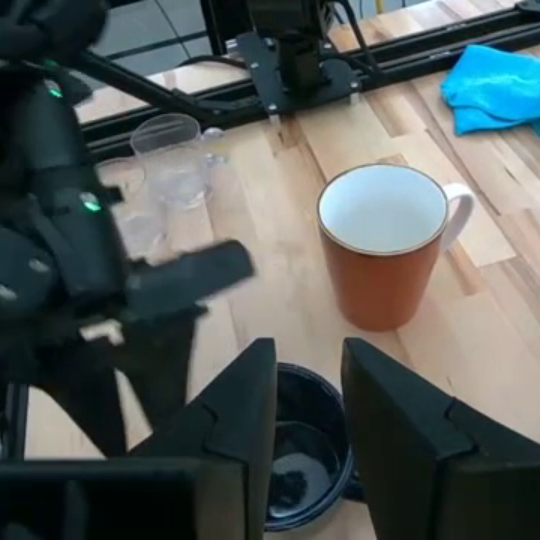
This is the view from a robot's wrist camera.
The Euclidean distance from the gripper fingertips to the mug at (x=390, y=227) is 253 millimeters.
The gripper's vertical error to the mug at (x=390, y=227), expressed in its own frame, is 35 millimeters down.
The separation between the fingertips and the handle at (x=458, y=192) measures 308 millimeters.
